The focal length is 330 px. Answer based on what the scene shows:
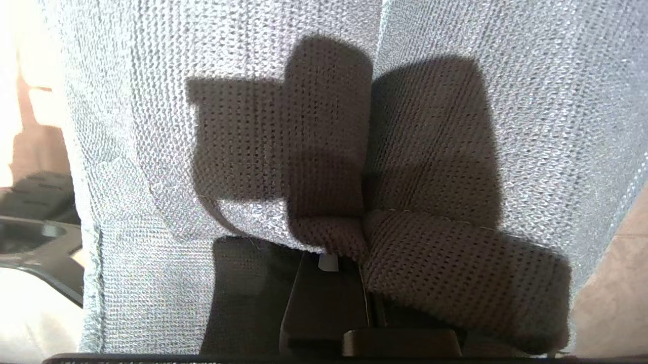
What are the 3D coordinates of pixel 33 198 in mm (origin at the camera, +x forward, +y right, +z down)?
(368, -332, 18)

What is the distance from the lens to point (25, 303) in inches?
9.77

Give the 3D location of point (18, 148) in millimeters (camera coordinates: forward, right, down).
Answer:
(459, -435, -50)

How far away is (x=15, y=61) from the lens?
1.402ft

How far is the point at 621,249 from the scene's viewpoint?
0.517 meters

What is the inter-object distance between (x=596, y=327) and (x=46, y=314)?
30.39 inches

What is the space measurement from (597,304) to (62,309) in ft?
2.424

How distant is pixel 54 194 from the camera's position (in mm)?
380

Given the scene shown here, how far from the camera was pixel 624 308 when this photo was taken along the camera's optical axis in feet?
1.810

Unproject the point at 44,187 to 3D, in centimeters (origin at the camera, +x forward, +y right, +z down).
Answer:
(38.3, -33.3, 0.5)

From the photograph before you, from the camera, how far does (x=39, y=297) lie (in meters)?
0.247

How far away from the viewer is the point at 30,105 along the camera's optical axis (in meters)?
0.444

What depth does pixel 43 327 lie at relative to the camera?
0.256 m

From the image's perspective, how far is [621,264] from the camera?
1.724 feet

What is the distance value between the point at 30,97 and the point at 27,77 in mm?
27
